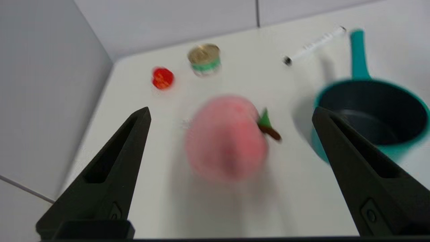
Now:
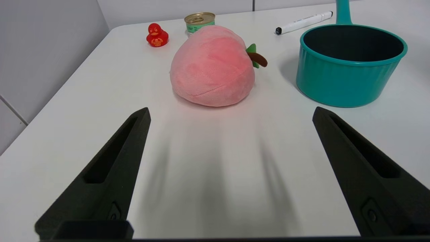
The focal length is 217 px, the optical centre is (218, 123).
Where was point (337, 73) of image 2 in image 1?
hidden
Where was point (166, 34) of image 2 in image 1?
[171, 75]
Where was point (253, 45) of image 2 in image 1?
[265, 113]
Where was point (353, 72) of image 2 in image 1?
hidden
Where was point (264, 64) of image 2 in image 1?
[277, 137]
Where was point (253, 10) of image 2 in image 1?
[258, 26]
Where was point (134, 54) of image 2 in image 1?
[142, 100]
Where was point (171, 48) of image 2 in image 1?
[177, 91]
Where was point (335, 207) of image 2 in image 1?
out of view
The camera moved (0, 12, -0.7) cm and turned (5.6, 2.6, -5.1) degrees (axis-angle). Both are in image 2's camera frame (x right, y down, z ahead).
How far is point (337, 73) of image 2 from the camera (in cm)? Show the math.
Same point in image 1: hidden, so can't triangulate
Depth ≈ 23.2 cm
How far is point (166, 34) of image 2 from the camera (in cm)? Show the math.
Same point in image 1: (171, 75)
Lens distortion: small
Without the rotation = (171, 75) rotated by (-5.6, -2.6, 5.1) degrees = (165, 92)
Disparity in y = 92 - 34 = 58 px
Pixels from centre = 92 - 123 = -31 px
Depth = (focal length × move down - pixels from centre × move ahead) / disparity = (217 × 12 - (-31) × (-0.7)) / 58 = (2604 - 21.7) / 58 = 2582.3 / 58 = 44.5 cm
